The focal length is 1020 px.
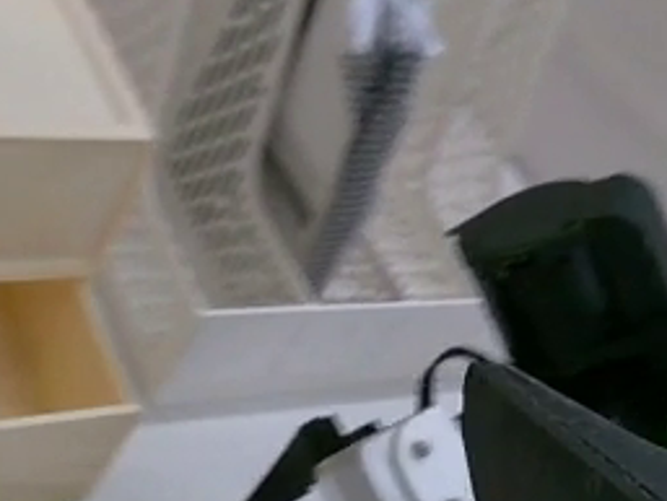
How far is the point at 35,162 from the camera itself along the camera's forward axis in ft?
1.243

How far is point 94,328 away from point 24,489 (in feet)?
0.247

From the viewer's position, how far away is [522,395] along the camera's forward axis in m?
0.127

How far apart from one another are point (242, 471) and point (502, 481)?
506 mm

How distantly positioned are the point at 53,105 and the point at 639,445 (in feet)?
1.044

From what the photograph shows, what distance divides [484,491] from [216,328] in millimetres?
453

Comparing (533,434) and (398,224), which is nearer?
(533,434)

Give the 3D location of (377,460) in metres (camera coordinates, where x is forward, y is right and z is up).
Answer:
(0.312, 0.013, -0.064)

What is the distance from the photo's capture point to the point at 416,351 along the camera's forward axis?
72.2 cm

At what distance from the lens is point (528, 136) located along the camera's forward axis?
106.2cm

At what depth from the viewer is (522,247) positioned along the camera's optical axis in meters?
0.376

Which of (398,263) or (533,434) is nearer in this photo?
(533,434)

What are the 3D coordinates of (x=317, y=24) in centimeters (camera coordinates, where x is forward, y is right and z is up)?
(62.2, -1.1, 13.6)

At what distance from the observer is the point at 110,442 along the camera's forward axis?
0.421 meters

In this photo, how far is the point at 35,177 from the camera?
38.5 centimetres

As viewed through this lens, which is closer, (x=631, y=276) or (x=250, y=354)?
(x=631, y=276)

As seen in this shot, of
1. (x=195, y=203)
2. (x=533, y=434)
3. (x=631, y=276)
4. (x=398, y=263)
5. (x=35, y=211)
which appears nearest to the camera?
(x=533, y=434)

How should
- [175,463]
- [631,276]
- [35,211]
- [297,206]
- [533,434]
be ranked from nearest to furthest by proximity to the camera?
[533,434] → [631,276] → [35,211] → [175,463] → [297,206]

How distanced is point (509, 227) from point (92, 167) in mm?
162

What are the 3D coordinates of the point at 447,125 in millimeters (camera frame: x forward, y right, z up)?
(842, 90, 100)

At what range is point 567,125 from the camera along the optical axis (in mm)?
1027

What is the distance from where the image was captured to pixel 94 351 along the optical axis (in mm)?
437

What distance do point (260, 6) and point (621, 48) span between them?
1.444 ft
